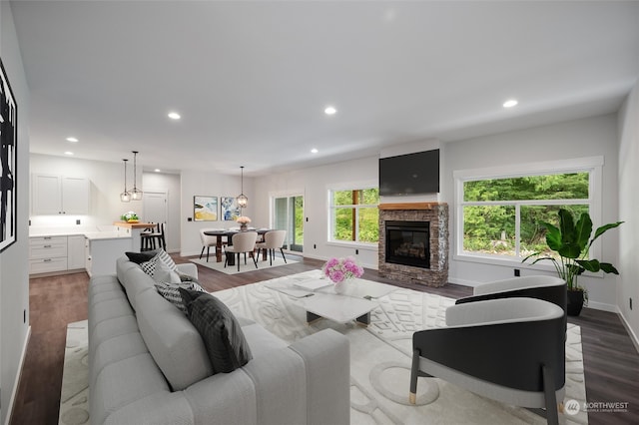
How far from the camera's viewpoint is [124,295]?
2.19 m

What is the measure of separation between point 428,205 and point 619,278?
2.51m

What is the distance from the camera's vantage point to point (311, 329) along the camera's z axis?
10.1ft

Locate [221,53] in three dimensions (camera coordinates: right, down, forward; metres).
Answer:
(-0.81, -1.31, 2.32)

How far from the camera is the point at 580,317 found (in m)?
3.49

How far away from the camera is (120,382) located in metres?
1.08

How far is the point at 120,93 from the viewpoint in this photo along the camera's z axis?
10.0 ft

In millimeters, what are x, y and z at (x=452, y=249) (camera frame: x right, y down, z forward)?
(2414, 678, 5125)

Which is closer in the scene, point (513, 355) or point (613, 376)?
point (513, 355)

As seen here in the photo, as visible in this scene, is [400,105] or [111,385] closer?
[111,385]

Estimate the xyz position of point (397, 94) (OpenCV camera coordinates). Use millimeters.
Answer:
(861, -1299, 3107)

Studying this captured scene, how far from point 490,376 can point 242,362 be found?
1.38 meters

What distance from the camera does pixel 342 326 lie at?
10.3ft

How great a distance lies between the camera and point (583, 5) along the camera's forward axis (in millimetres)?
1802

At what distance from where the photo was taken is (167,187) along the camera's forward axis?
28.3ft

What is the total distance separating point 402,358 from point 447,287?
109 inches

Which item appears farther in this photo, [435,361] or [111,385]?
[435,361]

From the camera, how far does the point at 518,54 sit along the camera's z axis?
7.65ft

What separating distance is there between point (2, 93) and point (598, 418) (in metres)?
4.01

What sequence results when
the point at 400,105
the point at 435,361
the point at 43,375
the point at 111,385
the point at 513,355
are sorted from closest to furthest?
the point at 111,385
the point at 513,355
the point at 435,361
the point at 43,375
the point at 400,105

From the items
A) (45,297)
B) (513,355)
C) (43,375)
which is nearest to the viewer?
(513,355)

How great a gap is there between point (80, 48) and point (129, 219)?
444 cm

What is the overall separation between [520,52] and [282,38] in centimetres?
193
